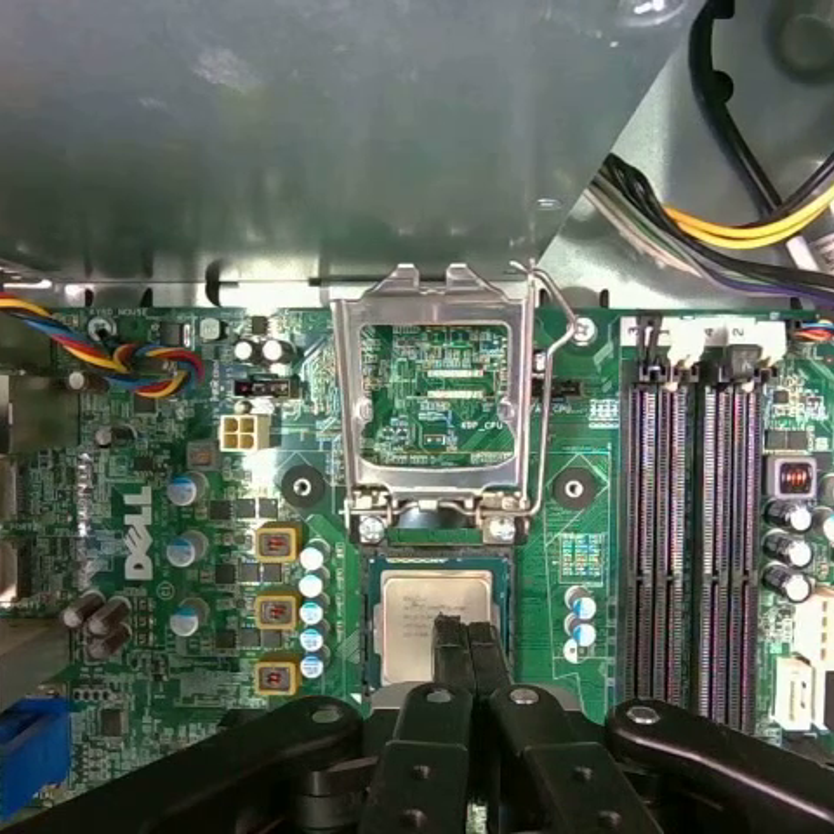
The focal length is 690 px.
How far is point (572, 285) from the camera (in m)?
0.197
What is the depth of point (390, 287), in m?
0.159
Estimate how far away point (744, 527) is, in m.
0.184
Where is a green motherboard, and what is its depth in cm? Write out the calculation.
Position in the image: (191, 511)
Edge pixels: (17, 556), (760, 545)
Apparent size = √((760 - 17)² + (556 - 545)²) = 743 px
Actual size ≈ 20.4 cm
Distance = focal length · actual size / apparent size = 690 · 20.4 / 743 = 18.9 cm
